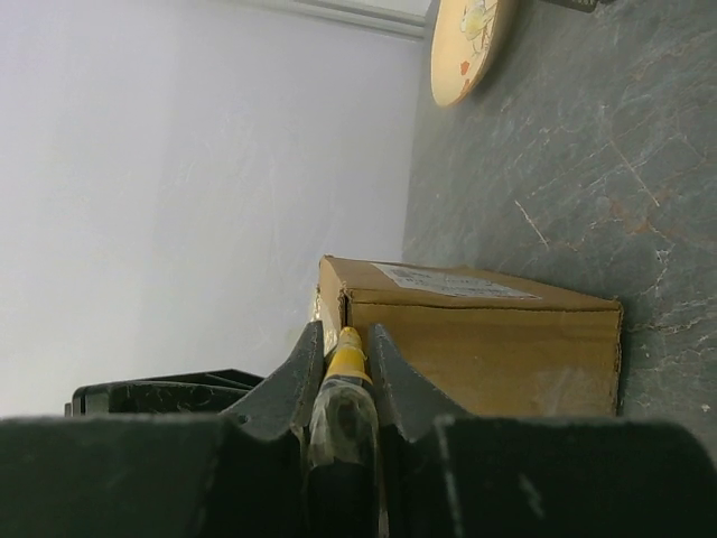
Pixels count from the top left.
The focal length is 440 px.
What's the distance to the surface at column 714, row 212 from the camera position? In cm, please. roughly 17.9 cm
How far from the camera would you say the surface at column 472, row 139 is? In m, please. roughly 0.450 m
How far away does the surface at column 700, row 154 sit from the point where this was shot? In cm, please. roughly 18.8 cm
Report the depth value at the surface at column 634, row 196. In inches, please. roughly 8.8 in
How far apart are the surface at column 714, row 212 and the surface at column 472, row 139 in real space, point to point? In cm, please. roughly 29.4 cm
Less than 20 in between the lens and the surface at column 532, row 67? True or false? true
